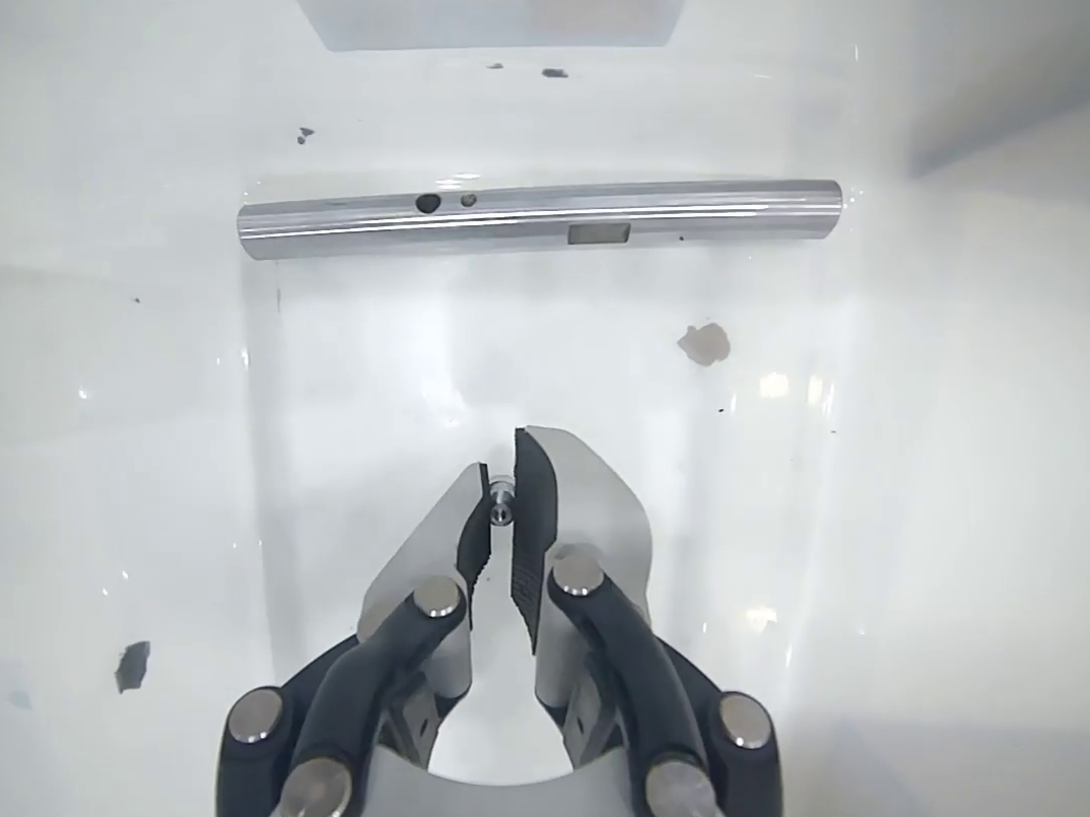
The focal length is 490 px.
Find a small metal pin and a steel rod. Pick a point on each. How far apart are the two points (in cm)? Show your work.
Small metal pin: at (499, 504), depth ≈ 12.0 cm
Steel rod: at (538, 218), depth ≈ 13.1 cm
Gap across the image ≈ 7.6 cm
Depth gap = 13.1 - 12.0 = 1.1 cm
Total distance = sqrt(gap across the image^2 + depth gap^2) = sqrt(7.6^2 + 1.1^2) = 7.7 cm
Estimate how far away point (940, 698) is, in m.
0.162
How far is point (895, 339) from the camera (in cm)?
14.2
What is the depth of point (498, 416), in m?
0.150
